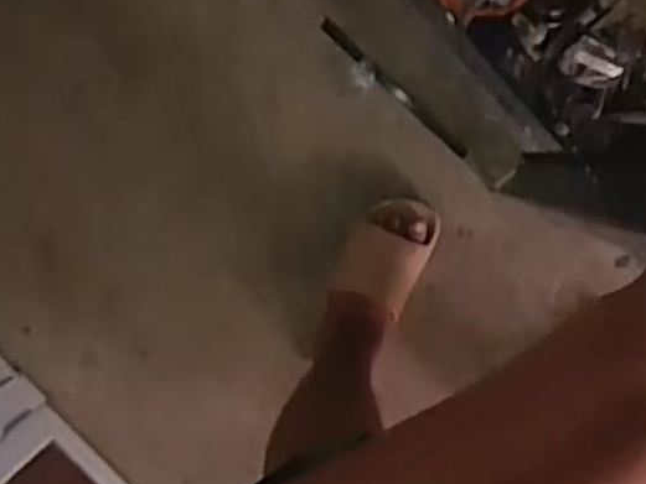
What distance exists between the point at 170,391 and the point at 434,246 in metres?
0.391

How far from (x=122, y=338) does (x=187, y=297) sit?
10.2 cm

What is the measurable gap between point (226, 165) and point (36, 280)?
292 mm

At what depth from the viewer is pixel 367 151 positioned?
3.844ft

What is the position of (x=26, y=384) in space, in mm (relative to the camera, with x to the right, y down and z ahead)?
(-368, 182, 1254)

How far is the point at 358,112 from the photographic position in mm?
1172

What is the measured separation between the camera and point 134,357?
124.5 cm

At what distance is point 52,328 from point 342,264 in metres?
0.394

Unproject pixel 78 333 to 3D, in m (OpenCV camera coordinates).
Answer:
(-0.308, 0.119, 1.258)

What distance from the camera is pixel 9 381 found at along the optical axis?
47.92 inches

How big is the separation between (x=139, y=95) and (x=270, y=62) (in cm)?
18.0

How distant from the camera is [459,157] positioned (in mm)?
1163

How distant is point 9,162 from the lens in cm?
130.9

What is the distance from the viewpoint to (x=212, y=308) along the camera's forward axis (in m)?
1.225

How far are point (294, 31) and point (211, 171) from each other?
21.5 centimetres

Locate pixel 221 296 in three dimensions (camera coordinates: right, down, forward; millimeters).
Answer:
(-126, 71, 1222)

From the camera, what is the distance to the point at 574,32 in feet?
3.290

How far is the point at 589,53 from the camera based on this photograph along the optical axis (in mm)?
1014

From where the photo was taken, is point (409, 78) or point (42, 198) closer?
point (409, 78)
